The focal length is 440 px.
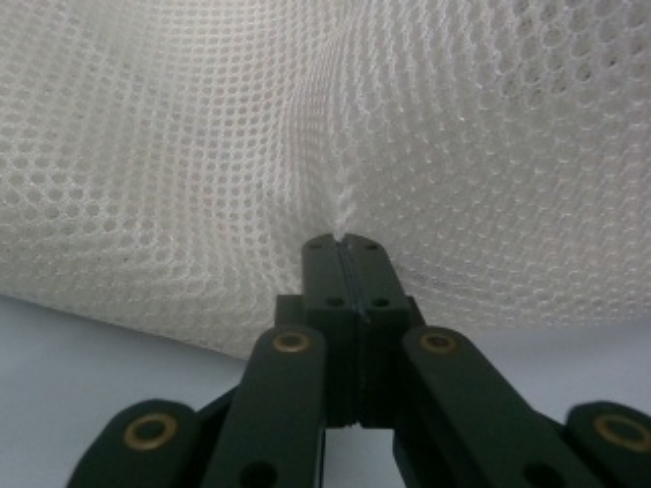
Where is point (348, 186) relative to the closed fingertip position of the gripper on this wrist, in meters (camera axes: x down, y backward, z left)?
(-0.023, -0.007, -0.004)

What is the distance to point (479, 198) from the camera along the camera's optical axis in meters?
0.116

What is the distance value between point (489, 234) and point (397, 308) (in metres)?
0.055

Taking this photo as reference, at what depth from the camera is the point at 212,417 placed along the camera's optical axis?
63 millimetres

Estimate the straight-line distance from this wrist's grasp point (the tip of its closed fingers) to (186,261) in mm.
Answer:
45

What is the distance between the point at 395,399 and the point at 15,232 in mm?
106

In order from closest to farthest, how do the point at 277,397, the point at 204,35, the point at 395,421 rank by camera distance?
the point at 277,397 → the point at 395,421 → the point at 204,35

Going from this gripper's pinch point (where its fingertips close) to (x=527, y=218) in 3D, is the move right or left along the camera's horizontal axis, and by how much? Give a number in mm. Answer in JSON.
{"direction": "right", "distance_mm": 51}

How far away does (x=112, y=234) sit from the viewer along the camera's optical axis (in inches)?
4.70

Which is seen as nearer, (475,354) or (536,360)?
(475,354)

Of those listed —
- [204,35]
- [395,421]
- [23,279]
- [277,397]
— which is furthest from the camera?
[204,35]

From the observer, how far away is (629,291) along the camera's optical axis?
0.142 m

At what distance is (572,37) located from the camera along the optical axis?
3.62 inches

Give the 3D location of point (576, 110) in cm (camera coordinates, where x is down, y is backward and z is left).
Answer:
(-2.9, -9.8, -5.4)

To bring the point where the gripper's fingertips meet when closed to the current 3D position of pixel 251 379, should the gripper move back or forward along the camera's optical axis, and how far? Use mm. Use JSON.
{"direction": "back", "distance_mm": 50}

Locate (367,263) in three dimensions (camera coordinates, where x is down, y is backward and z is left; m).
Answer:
(0.004, -0.098, -0.009)

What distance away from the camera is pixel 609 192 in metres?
0.114

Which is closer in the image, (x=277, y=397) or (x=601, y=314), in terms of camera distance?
(x=277, y=397)

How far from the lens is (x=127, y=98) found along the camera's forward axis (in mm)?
165

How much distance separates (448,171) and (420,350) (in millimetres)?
55

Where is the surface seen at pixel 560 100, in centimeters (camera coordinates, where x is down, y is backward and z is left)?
(-3.1, -9.8, -5.1)

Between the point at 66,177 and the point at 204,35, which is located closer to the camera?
the point at 66,177

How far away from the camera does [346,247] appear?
11.7 cm

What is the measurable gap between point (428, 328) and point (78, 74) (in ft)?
0.514

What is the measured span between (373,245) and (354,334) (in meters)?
0.037

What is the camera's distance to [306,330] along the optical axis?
3.01 inches

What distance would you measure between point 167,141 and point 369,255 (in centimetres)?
10.1
